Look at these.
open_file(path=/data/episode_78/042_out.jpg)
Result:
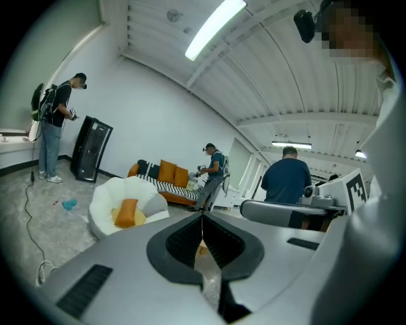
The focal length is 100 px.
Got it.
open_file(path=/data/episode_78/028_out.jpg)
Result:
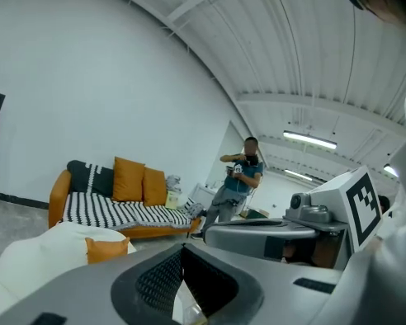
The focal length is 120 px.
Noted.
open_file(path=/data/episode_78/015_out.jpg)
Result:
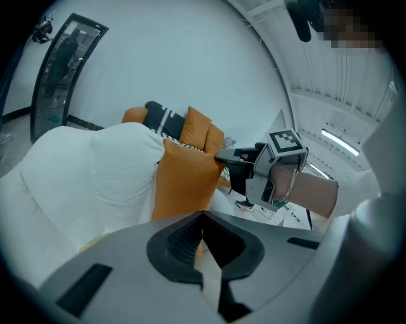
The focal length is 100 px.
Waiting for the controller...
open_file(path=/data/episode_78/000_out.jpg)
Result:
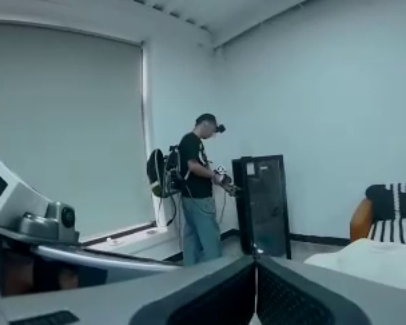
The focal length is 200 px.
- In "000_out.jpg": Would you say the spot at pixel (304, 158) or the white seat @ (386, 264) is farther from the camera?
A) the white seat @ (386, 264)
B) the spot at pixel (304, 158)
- B) the spot at pixel (304, 158)
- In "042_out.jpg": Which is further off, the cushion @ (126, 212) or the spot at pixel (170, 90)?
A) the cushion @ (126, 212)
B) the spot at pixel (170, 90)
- B) the spot at pixel (170, 90)
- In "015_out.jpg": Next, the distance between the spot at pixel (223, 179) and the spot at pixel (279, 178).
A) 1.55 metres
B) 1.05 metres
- B) 1.05 metres
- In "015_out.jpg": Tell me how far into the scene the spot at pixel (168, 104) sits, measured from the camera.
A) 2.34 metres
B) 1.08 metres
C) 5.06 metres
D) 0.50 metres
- B) 1.08 metres
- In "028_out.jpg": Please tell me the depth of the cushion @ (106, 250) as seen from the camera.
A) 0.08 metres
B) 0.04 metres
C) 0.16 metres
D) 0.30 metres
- D) 0.30 metres
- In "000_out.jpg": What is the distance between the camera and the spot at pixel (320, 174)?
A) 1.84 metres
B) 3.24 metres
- A) 1.84 metres
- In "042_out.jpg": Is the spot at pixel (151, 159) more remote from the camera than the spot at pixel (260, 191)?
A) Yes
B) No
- B) No
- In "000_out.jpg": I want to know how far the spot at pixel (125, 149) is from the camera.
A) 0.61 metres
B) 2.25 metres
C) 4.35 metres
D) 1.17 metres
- B) 2.25 metres
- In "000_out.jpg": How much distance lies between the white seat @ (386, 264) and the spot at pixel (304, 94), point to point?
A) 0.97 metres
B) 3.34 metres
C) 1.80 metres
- C) 1.80 metres
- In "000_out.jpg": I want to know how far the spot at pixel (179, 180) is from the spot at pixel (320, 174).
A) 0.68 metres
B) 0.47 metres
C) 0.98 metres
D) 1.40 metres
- D) 1.40 metres
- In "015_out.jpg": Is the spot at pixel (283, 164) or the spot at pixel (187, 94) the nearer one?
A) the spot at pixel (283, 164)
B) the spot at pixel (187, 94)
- A) the spot at pixel (283, 164)
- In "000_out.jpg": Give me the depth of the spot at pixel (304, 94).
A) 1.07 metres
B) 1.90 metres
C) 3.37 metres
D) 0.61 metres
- B) 1.90 metres
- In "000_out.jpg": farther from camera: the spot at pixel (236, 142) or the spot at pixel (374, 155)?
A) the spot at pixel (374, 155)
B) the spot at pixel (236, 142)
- B) the spot at pixel (236, 142)
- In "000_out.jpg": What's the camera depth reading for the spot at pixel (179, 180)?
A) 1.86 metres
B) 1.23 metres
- A) 1.86 metres
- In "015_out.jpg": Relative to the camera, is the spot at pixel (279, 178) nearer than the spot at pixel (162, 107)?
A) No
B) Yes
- B) Yes
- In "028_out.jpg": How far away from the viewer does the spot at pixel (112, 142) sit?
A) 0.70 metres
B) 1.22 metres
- B) 1.22 metres
